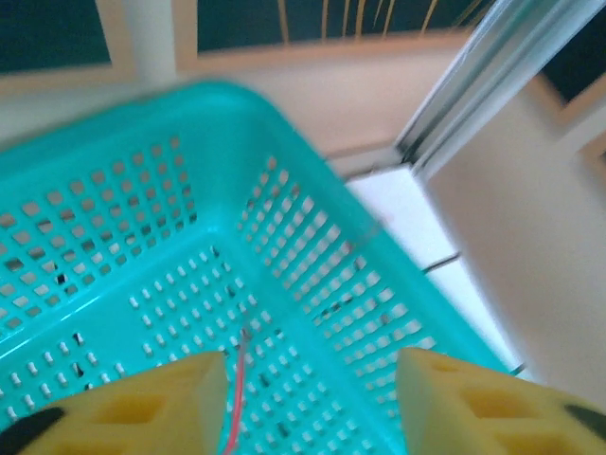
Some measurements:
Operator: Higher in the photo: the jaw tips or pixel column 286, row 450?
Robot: The jaw tips.
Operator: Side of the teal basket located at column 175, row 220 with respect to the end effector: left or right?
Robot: Left.
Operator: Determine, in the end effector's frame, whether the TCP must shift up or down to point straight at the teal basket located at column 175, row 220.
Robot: Down.
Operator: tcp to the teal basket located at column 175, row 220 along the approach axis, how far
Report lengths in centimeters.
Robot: 15.5 centimeters.
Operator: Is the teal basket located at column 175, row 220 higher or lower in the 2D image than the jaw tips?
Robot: Higher.
